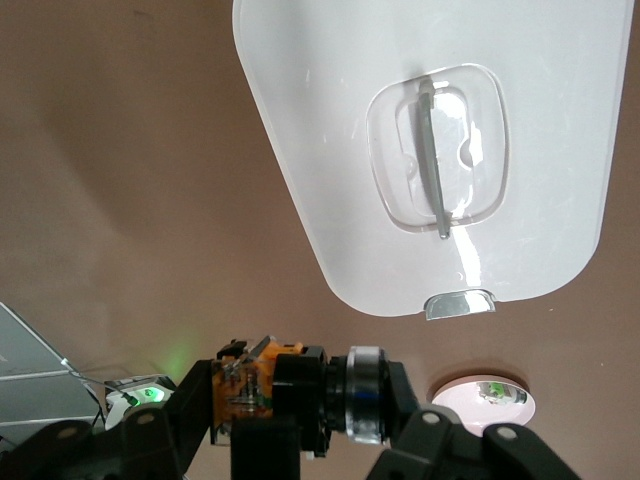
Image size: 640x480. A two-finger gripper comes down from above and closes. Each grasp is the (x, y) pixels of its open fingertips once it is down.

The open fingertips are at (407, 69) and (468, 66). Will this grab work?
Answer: No

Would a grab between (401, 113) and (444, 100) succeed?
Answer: No

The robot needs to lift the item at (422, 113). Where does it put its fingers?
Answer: [[411, 171], [452, 163]]

